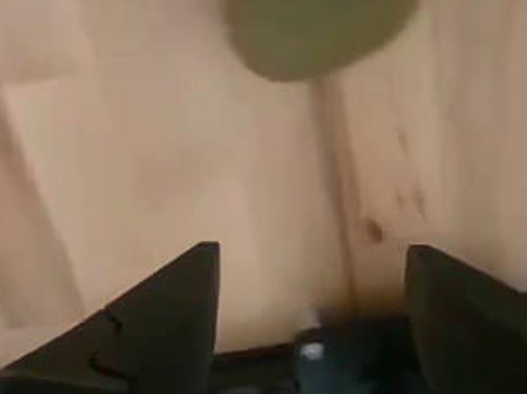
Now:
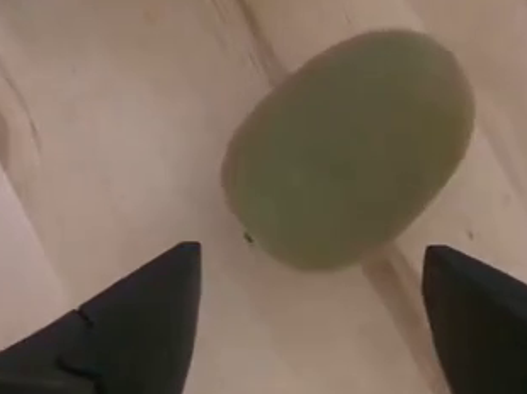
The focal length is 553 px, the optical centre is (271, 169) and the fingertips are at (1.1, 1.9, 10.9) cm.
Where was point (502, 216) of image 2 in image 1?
[415, 77]
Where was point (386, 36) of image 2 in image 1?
out of view
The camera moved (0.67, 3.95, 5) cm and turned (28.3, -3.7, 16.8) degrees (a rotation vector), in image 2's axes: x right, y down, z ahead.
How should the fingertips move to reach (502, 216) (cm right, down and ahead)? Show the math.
In image 1: (415, 77)
Lens distortion: small
Corrected for the turn = (415, 77) rotated by (-28.3, 3.7, -16.8) degrees = (465, 308)
Parallax in y = 308 - 216 = 92 px
Pixels from centre = 308 - 169 = 139 px
Depth = (focal length * move down - pixels from centre * move ahead) / parallax = (553 * 3.95 - 139 * 5) / 92 = (2184.35 - 695) / 92 = 1489.35 / 92 = 16.2 cm
Right of the camera = (x - centre x) * depth / focal length = (502 - 271) * 16.2 / 553 = 6.8 cm
Down from the camera = (y - centre y) * depth / focal length = (216 - 169) * 16.2 / 553 = 1.4 cm
Offset = (right, down, depth) - fingertips = (6.8, 1.4, 16.2) - (1.1, 1.9, 10.9) = (5.7, -0.5, 5.3) cm
Between the fingers? no
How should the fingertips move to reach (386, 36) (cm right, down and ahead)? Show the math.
In image 1: out of view, so can't triangulate
Depth by eye: about 16.3 cm
Right of the camera = (x - centre x) * depth / focal length = (386 - 271) * 16.3 / 553 = 3.4 cm
Down from the camera = (y - centre y) * depth / focal length = (36 - 169) * 16.3 / 553 = -3.9 cm
Offset = (right, down, depth) - fingertips = (3.4, -3.9, 16.3) - (1.1, 1.9, 10.9) = (2.3, -5.8, 5.4) cm
Between the fingers? no
